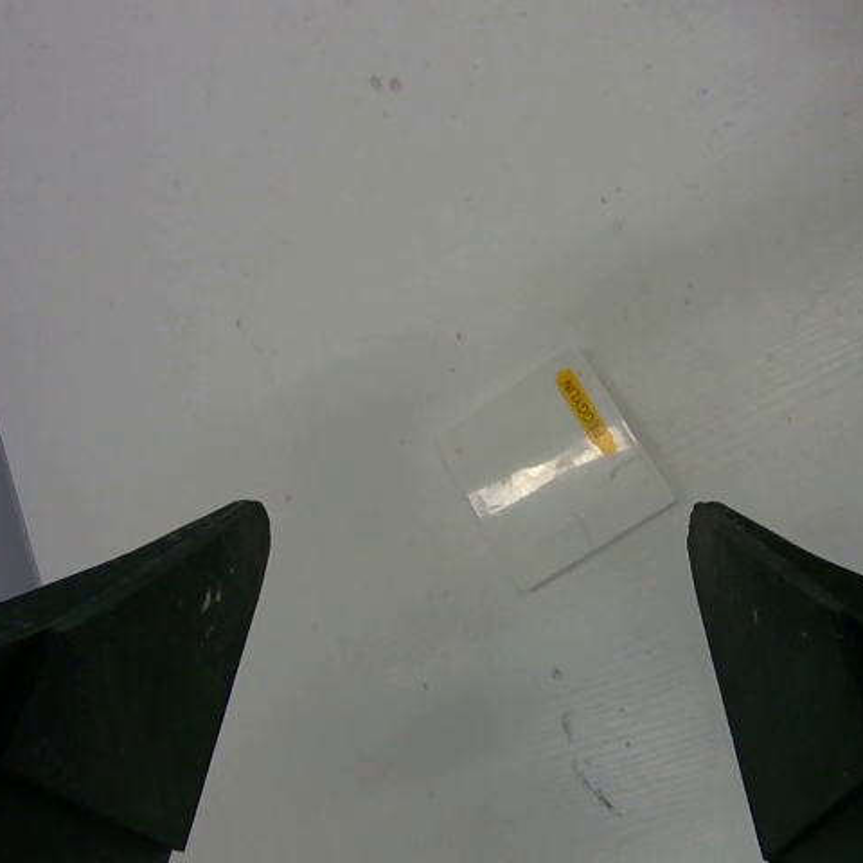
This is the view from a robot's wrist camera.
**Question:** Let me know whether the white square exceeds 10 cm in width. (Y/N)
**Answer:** N.

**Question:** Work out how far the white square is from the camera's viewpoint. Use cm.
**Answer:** 29.9 cm.

